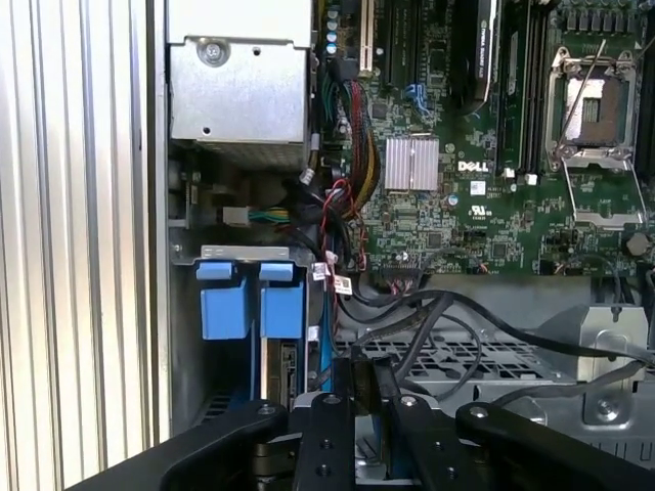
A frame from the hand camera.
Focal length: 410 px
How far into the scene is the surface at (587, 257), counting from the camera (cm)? Estimated at 35.5 centimetres.
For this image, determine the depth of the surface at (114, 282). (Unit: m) I'd say 0.353 metres.
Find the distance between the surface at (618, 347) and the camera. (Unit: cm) 27.5 centimetres or so.
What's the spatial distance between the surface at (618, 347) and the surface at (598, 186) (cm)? About 14.9 centimetres, straight-line.
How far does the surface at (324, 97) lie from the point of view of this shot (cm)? Depth: 29.9 centimetres.
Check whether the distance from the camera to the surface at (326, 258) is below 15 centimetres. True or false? false
